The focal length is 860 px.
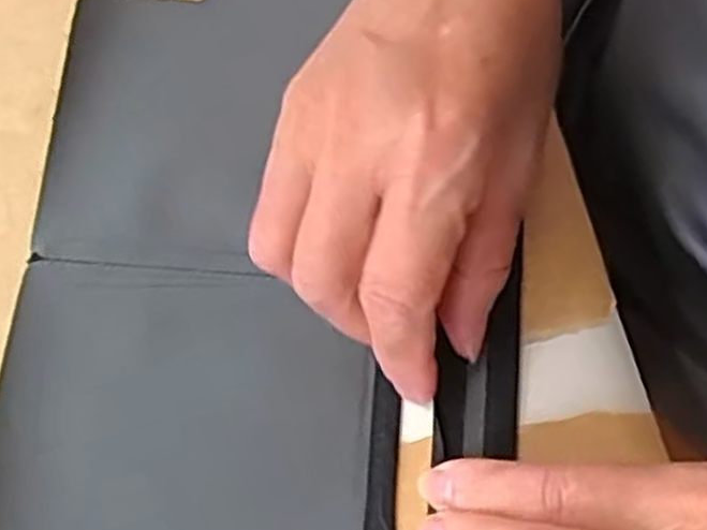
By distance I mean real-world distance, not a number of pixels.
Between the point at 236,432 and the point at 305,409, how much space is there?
2.3 cm

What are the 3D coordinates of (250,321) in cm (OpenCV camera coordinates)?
(-3.3, 1.8, 27.5)

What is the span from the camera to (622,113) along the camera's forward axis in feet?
1.174

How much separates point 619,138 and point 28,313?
241 millimetres

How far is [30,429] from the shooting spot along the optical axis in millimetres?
262

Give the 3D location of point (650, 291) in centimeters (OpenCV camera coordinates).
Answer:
(11.5, 1.1, 33.9)

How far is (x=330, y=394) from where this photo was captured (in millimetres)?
269

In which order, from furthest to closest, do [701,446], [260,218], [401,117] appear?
[701,446]
[260,218]
[401,117]

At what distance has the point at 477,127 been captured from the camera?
22.1cm

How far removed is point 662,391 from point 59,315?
223mm

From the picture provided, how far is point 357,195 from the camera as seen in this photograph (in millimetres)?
233

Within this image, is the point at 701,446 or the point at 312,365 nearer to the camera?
the point at 312,365

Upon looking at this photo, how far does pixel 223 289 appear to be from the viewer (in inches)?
11.07

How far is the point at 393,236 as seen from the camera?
0.226 m

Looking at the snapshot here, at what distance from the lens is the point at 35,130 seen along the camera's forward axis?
1.002ft

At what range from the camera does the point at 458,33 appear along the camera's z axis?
0.752ft

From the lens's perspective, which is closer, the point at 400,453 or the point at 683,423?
the point at 400,453

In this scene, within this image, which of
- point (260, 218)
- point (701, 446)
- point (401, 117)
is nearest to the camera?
point (401, 117)

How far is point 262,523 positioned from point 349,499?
28mm

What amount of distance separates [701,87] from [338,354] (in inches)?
6.37

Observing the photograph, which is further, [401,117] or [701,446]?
[701,446]

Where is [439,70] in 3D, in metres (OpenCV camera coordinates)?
(0.022, -0.050, 0.225)

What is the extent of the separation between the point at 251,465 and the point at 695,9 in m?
0.228
